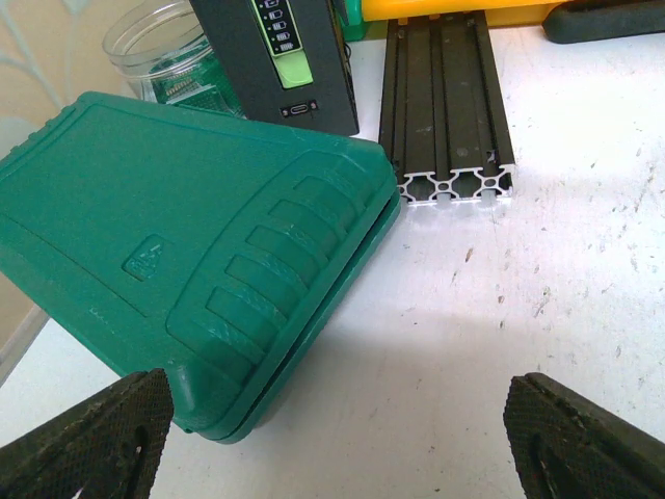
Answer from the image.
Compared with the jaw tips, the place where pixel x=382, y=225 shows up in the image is higher.
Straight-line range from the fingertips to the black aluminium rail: 17 cm.
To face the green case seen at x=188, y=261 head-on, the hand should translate 5 cm to the left and 1 cm up.
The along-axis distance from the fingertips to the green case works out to 5 cm.
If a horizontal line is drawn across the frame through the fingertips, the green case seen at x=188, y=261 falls above it.
